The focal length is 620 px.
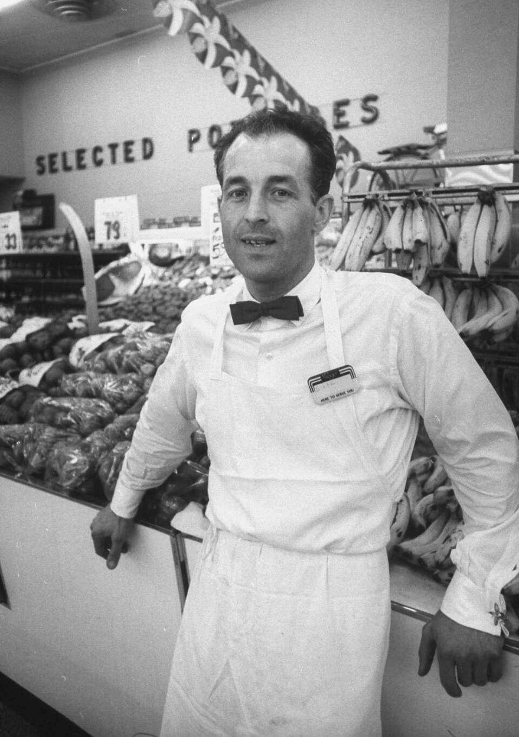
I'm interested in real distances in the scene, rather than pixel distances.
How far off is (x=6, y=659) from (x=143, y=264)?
15.2 ft

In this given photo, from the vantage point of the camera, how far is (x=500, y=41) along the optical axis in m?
3.05

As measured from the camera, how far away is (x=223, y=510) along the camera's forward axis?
1426 millimetres

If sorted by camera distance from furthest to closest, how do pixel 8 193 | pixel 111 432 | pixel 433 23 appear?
pixel 8 193, pixel 433 23, pixel 111 432

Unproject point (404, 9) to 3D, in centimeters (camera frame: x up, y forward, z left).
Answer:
(405, 695, -164)

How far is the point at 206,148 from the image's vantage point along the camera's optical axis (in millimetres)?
9188

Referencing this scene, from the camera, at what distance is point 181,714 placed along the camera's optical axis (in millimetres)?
1478

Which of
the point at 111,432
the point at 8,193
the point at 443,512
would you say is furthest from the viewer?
the point at 8,193

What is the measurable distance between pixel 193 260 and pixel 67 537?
15.4 feet

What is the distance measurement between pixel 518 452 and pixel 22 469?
1.86 m

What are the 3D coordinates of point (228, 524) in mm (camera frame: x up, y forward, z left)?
(-357, 1404, 70)

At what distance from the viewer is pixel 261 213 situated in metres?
1.28

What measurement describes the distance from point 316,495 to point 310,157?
0.72 m

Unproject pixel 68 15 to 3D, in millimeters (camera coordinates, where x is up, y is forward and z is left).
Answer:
(4065, 7098, 2204)

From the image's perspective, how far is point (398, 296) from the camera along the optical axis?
130 centimetres

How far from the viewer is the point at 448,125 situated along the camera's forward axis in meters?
3.18

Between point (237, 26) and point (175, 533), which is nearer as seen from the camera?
point (175, 533)

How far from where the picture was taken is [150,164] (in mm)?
9914

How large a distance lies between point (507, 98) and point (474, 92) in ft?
0.57

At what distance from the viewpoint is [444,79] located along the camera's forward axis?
6730mm

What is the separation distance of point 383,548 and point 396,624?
0.80ft

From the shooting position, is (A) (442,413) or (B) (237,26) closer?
(A) (442,413)

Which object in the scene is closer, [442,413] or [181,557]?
[442,413]
